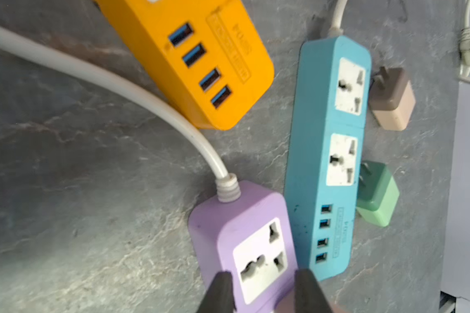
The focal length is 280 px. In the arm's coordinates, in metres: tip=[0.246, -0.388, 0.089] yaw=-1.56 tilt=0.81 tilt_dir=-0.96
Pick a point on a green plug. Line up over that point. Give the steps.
Green plug: at (378, 194)
Going straight down, the gripper lands at: (165, 224)
Gap right in the picture ~ 0.180 m
Gap up in the picture ~ -0.010 m (measured parallel to the ground, though from here the point appears above the landing spot)
Picture right, in the arm's axes = (cos(yaw), sin(yaw)) = (cos(-1.56), sin(-1.56)) = (0.011, -1.000)
Picture up, in the arm's axes = (-sin(yaw), cos(yaw)) = (1.000, 0.011)
Move = gap right * picture right + gap up * picture up = 0.180 * (0.011, -1.000) + (-0.010) * (1.000, 0.011) = (-0.008, -0.180) m
New position = tip + move = (0.246, -0.388) + (-0.008, -0.180) = (0.238, -0.568) m
Distance to move = sqrt((-0.008)**2 + (-0.180)**2) = 0.180 m
Lined up to begin with (within 0.02 m)? 0.180 >= 0.02, so no
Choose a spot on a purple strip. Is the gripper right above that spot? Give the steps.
Purple strip: at (243, 220)
Going straight down, the gripper lands at: (165, 224)
Gap right in the picture ~ 0.029 m
Gap up in the picture ~ 0.004 m
Picture right, in the arm's axes = (cos(yaw), sin(yaw)) = (cos(-1.56), sin(-1.56)) = (0.011, -1.000)
Picture up, in the arm's axes = (-sin(yaw), cos(yaw)) = (1.000, 0.011)
Move = gap right * picture right + gap up * picture up = 0.029 * (0.011, -1.000) + 0.004 * (1.000, 0.011) = (0.004, -0.029) m
New position = tip + move = (0.246, -0.388) + (0.004, -0.029) = (0.250, -0.417) m
Distance to move = sqrt(0.004**2 + (-0.029)**2) = 0.029 m
Lined up (within 0.02 m)? 0.029 >= 0.02, so no
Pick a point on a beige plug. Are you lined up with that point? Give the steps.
Beige plug: at (393, 100)
Going straight down, the gripper lands at: (165, 224)
Gap right in the picture ~ 0.201 m
Gap up in the picture ~ 0.067 m
Picture right, in the arm's axes = (cos(yaw), sin(yaw)) = (cos(-1.56), sin(-1.56)) = (0.011, -1.000)
Picture up, in the arm's axes = (-sin(yaw), cos(yaw)) = (1.000, 0.011)
Move = gap right * picture right + gap up * picture up = 0.201 * (0.011, -1.000) + 0.067 * (1.000, 0.011) = (0.069, -0.200) m
New position = tip + move = (0.246, -0.388) + (0.069, -0.200) = (0.315, -0.588) m
Distance to move = sqrt(0.069**2 + (-0.200)**2) = 0.212 m
Lined up (within 0.02 m)? 0.212 >= 0.02, so no
